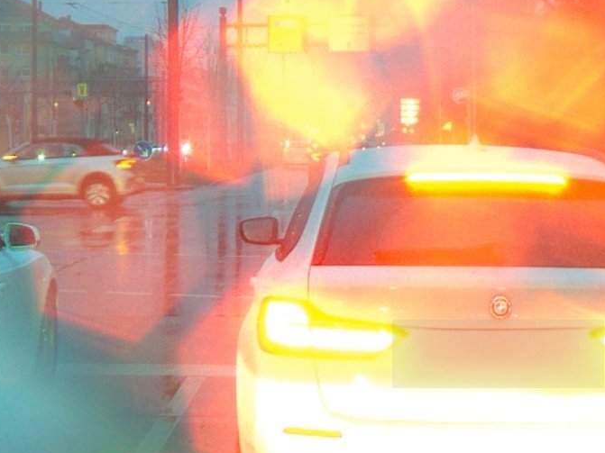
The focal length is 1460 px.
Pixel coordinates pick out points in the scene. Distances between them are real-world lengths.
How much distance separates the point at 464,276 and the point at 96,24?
148 ft

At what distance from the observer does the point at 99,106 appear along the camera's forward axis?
49029 millimetres

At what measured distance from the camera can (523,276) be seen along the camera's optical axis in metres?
4.87

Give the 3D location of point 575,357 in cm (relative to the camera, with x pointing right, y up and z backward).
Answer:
(91, -42, -485)

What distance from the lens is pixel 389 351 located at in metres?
4.88

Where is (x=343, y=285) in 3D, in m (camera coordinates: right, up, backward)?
(0.14, -0.19, -4.91)

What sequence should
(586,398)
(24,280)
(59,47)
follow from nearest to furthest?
(586,398) → (24,280) → (59,47)

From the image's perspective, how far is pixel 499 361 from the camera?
191 inches

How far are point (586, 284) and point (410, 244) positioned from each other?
1.99ft

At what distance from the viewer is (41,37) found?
4841 cm

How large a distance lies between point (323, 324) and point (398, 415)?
15.3 inches

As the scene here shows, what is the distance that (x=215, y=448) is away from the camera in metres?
5.00

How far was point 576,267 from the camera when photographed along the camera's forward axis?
15.9ft

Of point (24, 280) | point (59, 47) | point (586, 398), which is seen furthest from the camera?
point (59, 47)

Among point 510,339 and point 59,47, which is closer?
point 510,339

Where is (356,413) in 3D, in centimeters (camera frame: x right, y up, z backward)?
(18, -59, -486)

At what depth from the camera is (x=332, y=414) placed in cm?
484

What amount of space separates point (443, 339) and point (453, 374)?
0.38 feet

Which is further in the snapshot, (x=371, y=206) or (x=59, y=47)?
(x=59, y=47)

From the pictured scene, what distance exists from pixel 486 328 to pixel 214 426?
3.14 feet

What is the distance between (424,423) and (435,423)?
4 centimetres

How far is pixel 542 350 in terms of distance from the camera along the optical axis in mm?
4838

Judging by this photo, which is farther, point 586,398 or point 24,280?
point 24,280
